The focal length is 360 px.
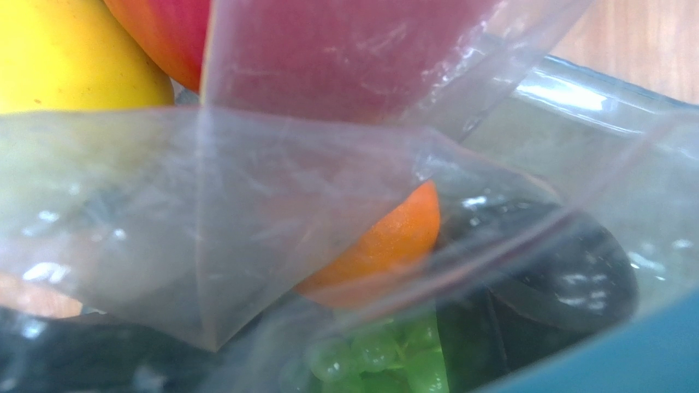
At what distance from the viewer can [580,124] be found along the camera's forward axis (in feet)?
0.546

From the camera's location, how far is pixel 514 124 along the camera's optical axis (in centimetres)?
16.3

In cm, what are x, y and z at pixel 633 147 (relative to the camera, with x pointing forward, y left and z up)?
(16.5, -13.1, 2.5)

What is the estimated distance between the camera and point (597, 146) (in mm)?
166

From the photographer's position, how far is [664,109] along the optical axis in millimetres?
167

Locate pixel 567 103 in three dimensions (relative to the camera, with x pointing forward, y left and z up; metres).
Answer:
(0.167, -0.101, 0.046)

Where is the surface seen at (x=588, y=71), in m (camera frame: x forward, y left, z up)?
(0.170, -0.113, 0.062)

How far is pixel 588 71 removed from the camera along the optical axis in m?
0.170

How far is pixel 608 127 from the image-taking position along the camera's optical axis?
166mm

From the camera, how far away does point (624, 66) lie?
0.169 meters

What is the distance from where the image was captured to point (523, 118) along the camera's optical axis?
0.537 ft

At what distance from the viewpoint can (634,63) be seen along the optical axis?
0.552ft
